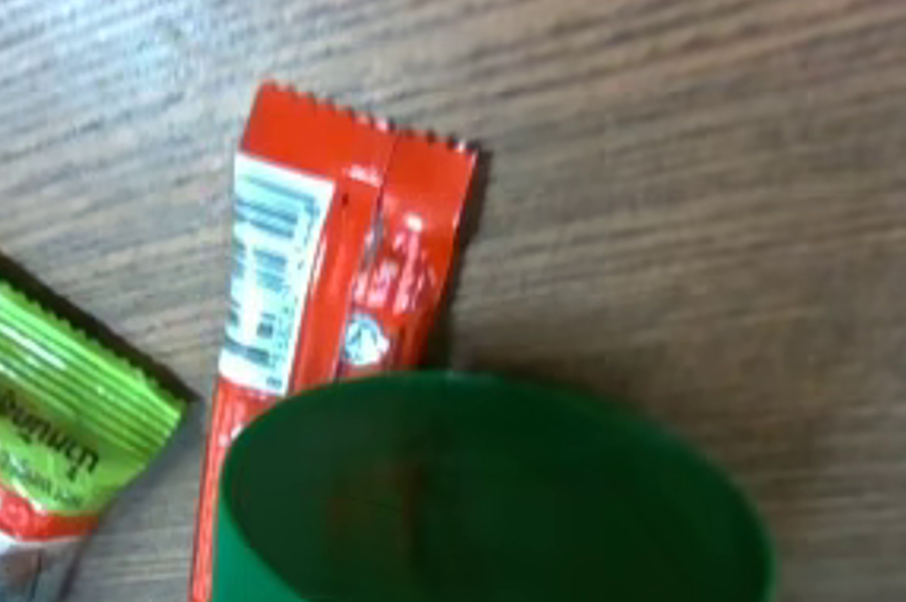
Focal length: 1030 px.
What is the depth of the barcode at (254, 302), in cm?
15.5
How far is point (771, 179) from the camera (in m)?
0.128
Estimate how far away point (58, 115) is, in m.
0.161
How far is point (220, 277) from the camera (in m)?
0.163
